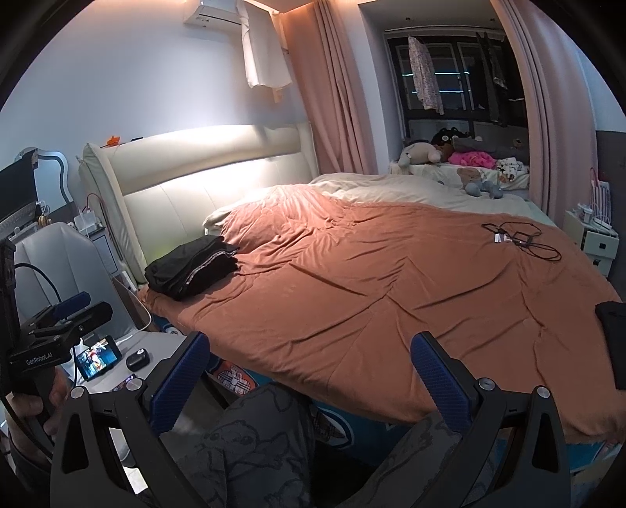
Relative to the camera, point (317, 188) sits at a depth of 146.0 centimeters.
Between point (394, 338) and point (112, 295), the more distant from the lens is point (112, 295).
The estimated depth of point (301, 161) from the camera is 193.1 centimeters.
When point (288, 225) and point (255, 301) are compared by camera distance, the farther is point (288, 225).
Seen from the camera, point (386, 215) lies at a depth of 111.5 centimeters.
